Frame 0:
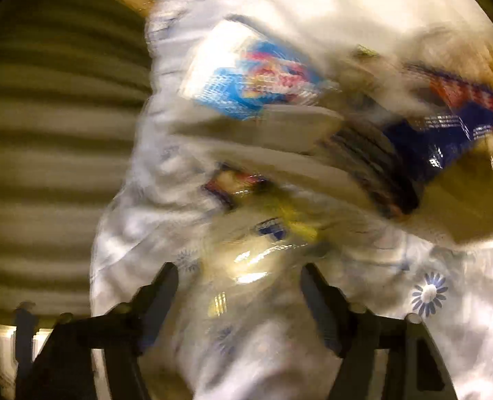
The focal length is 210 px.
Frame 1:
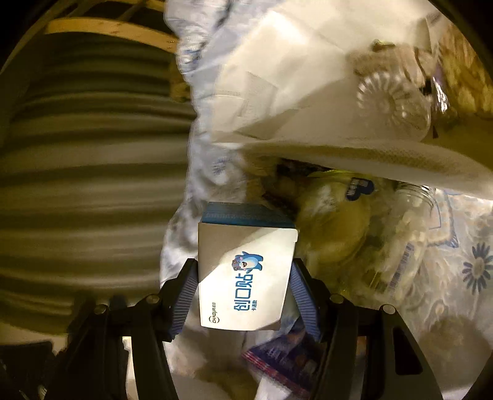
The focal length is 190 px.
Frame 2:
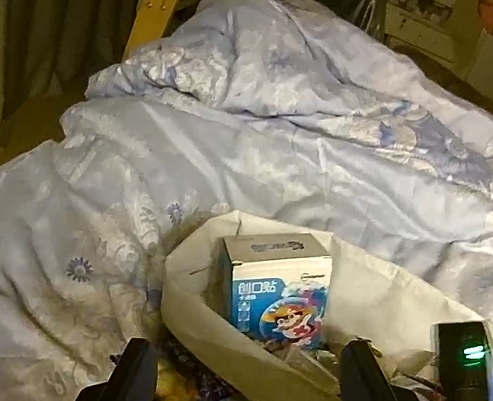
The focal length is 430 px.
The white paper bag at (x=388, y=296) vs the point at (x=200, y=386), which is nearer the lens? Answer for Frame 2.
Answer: the point at (x=200, y=386)
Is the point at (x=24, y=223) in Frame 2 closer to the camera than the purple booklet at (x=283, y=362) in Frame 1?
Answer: no
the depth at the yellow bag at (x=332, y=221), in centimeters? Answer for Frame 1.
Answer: 12.8 cm
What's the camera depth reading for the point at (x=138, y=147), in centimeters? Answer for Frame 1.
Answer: 97.9 cm
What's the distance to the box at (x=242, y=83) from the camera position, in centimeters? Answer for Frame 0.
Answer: 14.9 cm
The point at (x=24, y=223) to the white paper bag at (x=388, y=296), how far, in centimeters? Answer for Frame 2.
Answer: 35.4 cm
